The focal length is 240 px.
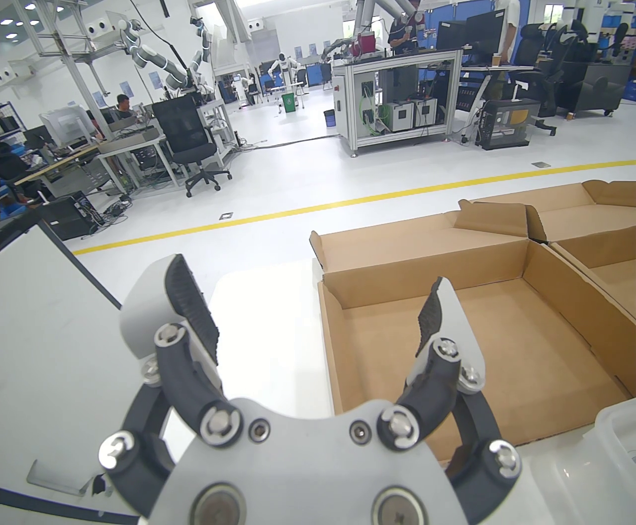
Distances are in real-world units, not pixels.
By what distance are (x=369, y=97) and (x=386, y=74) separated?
431 millimetres

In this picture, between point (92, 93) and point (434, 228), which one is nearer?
point (434, 228)

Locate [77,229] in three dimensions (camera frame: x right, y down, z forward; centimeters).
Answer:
(-279.3, -39.0, 252.8)

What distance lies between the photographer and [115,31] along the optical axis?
9.255ft

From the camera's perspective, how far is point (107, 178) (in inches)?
135.86

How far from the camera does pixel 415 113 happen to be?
2705 millimetres

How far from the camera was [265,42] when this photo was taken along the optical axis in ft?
16.445

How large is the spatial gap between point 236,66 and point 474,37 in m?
4.398

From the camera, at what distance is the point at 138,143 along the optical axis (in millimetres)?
2824

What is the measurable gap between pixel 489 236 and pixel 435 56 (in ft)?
9.798

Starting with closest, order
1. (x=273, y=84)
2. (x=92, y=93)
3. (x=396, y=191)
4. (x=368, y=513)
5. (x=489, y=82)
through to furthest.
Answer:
(x=368, y=513), (x=396, y=191), (x=489, y=82), (x=92, y=93), (x=273, y=84)

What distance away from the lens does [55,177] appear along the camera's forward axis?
8.596 ft

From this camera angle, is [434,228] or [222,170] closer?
[434,228]

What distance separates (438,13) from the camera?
8.981 feet

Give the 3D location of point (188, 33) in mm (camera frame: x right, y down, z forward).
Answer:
(-1870, -3321, 3168)

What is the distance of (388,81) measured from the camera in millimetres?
2768

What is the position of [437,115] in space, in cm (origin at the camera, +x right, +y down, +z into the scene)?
(146.9, -179.8, 289.1)

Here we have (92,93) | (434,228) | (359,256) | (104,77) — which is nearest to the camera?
(359,256)

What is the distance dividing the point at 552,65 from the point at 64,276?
427.4 cm

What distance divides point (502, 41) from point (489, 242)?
3165 millimetres

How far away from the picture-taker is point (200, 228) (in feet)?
7.087

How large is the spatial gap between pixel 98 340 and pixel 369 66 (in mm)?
3033

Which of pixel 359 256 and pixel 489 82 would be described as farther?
pixel 489 82
